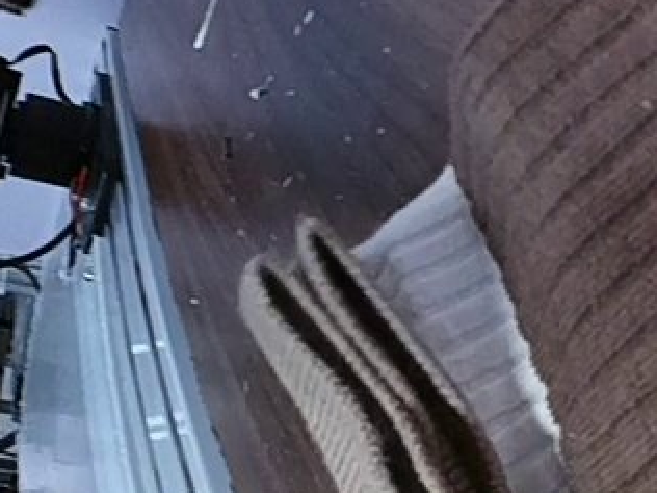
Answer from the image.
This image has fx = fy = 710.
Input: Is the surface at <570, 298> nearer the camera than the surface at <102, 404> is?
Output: yes
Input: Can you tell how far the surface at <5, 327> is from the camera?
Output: 124.4 cm
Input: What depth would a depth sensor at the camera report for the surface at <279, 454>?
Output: 17.6 cm
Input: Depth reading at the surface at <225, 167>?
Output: 24.7 cm
